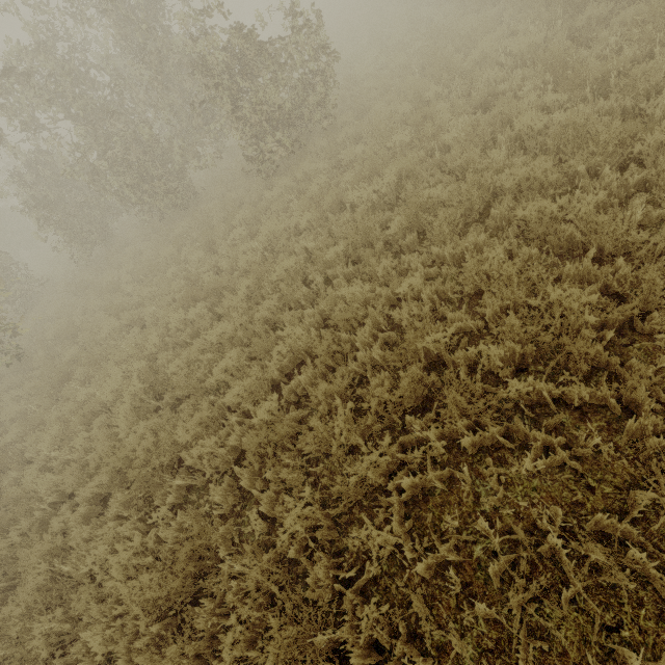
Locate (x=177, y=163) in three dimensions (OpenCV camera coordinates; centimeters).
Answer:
(-533, -579, 1140)

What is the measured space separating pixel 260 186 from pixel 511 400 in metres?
9.36

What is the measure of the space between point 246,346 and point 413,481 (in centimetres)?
417

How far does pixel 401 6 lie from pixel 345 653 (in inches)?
802

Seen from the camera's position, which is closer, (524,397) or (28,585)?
(524,397)

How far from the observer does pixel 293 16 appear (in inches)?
346

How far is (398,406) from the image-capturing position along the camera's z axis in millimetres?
3990

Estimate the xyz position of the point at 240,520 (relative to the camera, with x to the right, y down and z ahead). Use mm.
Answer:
(-1202, 2452, 4348)

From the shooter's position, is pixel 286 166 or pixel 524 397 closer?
pixel 524 397

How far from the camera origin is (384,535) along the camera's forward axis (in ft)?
9.82

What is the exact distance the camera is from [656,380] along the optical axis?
9.64 ft

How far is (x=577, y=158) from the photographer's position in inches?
187

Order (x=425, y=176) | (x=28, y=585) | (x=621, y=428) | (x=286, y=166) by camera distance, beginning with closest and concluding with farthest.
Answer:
(x=621, y=428)
(x=28, y=585)
(x=425, y=176)
(x=286, y=166)

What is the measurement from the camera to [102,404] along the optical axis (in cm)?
739

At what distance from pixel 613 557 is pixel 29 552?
287 inches

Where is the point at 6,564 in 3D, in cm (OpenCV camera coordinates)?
(-544, 388, 555)

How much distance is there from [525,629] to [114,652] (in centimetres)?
431

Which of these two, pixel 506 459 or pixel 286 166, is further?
pixel 286 166

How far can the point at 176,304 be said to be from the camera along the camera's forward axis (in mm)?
7949

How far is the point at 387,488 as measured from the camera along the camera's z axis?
3.75m

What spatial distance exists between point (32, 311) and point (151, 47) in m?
11.5

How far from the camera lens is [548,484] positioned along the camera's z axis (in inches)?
122

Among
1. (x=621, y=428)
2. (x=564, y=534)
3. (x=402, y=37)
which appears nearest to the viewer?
(x=564, y=534)
